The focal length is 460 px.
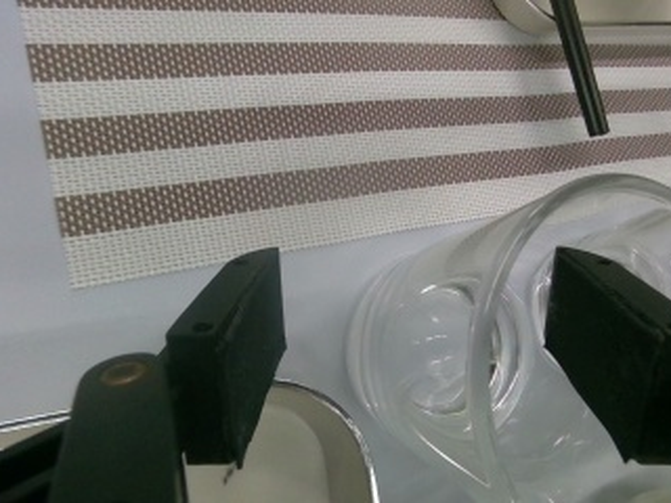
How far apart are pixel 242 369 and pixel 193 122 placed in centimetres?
9.5

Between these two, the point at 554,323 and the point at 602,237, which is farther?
the point at 602,237

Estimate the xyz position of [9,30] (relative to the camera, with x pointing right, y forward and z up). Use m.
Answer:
(-0.091, 0.135, 0.062)

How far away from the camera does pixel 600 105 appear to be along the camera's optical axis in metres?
0.165

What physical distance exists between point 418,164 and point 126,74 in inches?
3.89

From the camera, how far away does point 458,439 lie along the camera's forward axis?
154mm

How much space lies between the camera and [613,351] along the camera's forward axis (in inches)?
2.99

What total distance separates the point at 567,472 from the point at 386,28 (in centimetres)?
18.2

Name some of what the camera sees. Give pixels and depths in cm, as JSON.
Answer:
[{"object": "steel tray", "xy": [319, 445], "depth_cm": 13.3}]

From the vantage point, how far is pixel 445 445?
0.153m

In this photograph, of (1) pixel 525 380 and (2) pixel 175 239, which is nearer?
(2) pixel 175 239

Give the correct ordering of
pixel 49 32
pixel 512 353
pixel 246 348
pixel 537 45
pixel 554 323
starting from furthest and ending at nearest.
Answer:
pixel 537 45 → pixel 512 353 → pixel 49 32 → pixel 554 323 → pixel 246 348

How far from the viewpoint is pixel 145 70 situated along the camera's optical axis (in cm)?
14.4

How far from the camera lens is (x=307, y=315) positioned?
14.7cm

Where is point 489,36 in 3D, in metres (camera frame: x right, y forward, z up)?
(0.064, 0.184, 0.090)

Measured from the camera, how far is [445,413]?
0.154m

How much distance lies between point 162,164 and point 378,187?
0.070 meters

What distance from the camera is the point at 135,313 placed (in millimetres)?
134
